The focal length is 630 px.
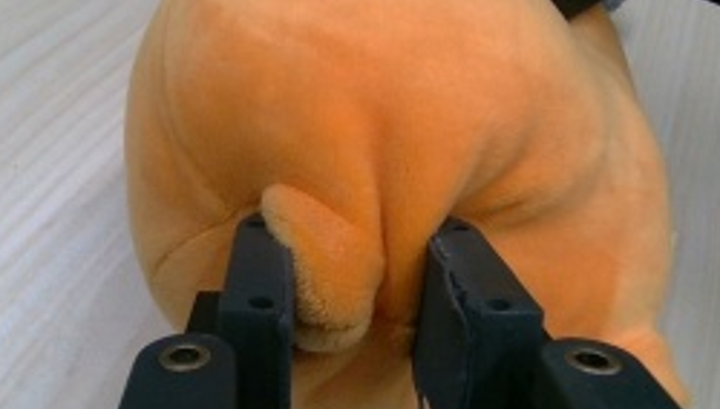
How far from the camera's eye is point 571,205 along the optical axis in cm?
10.4

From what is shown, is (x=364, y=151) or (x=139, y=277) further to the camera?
(x=139, y=277)

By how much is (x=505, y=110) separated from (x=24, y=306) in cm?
15.5

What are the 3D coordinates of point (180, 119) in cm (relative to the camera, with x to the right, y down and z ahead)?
(-2.7, -1.3, 9.3)

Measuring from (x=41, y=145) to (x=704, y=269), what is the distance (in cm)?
26.0

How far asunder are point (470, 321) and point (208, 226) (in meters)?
0.046

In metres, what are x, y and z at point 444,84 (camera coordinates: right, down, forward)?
(0.011, -0.017, 0.089)

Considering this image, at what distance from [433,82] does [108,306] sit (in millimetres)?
139

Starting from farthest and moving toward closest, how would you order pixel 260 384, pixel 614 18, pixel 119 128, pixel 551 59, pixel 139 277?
1. pixel 614 18
2. pixel 119 128
3. pixel 139 277
4. pixel 551 59
5. pixel 260 384

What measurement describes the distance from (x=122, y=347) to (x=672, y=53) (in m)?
0.329

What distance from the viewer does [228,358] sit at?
6.7 centimetres

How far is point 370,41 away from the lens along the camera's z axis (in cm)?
8.8

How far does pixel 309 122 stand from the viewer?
0.284 feet

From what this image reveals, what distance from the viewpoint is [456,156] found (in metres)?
0.090

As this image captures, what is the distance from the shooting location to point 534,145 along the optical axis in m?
0.098

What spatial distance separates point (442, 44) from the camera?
0.295 feet

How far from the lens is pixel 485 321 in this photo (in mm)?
74

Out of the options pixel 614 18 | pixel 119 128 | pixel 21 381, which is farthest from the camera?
pixel 614 18

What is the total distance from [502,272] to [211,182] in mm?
45

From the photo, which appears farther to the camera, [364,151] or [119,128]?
[119,128]

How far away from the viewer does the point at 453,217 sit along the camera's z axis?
0.099m

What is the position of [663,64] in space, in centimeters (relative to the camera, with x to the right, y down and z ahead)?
(16.2, -7.5, 35.5)

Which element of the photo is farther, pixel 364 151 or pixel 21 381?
pixel 21 381
